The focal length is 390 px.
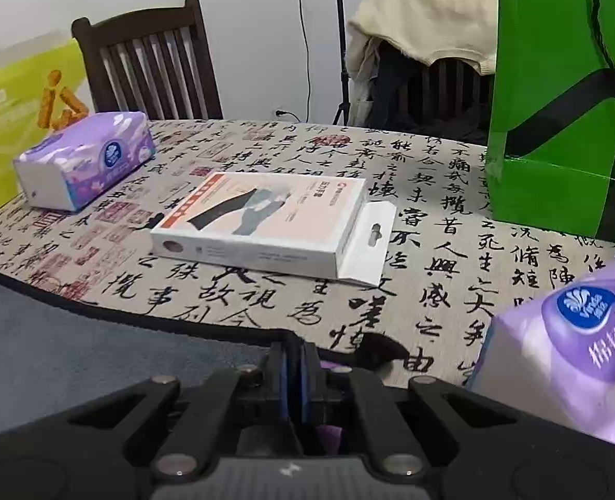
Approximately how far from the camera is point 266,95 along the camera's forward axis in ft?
4.443

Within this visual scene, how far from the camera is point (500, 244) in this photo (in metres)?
0.250

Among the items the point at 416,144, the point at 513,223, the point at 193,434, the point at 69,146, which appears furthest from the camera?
the point at 416,144

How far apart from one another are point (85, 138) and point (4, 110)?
6.75 inches

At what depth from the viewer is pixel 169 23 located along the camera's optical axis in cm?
86.8

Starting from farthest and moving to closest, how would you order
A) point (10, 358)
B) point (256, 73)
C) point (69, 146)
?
point (256, 73)
point (69, 146)
point (10, 358)

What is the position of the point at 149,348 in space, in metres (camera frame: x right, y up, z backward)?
(-0.081, -0.051, -0.182)

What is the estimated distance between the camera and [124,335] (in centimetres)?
19.1

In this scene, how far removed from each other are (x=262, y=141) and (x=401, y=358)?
1.099 ft

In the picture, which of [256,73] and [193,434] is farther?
[256,73]

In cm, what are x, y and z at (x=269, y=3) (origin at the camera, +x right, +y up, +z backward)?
(-13.6, 93.5, -123.5)

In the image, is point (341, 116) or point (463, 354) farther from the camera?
point (341, 116)

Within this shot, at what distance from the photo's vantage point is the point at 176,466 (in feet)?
0.170

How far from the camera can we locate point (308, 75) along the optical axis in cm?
154.8

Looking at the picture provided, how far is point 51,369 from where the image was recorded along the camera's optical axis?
16.8 cm

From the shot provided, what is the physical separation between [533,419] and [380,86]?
114.0cm

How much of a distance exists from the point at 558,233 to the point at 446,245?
0.102m

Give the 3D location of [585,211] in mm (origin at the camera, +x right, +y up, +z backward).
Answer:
(215, 31, -240)

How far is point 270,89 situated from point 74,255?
1.247m

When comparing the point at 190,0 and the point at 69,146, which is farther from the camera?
the point at 190,0

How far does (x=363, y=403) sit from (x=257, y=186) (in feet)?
0.770

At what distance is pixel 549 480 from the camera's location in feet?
0.144

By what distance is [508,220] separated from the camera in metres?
0.271
